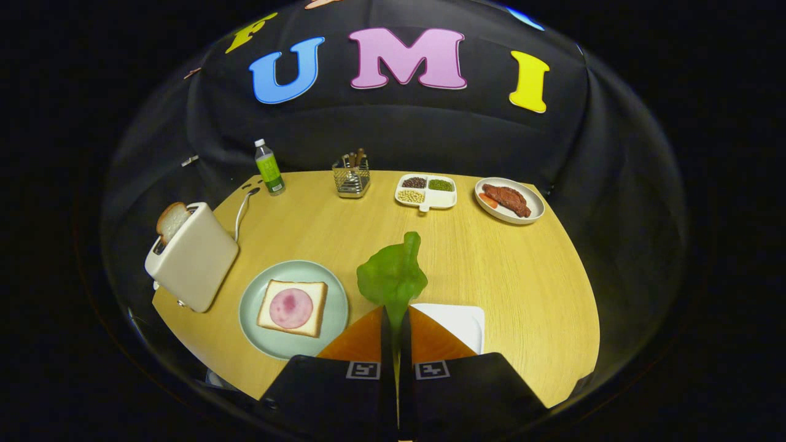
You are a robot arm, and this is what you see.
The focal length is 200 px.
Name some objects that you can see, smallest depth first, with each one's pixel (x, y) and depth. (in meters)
- light green plate: [282, 345], 0.221 m
- white divided dish: [466, 323], 0.261 m
- pink ham slice: [290, 308], 0.266 m
- bread slice: [317, 291], 0.297 m
- white divided dish: [536, 205], 0.460 m
- cooked meat: [509, 198], 0.466 m
- green bottle: [264, 158], 0.492 m
- white divided dish: [433, 199], 0.499 m
- metal wire basket: [350, 182], 0.515 m

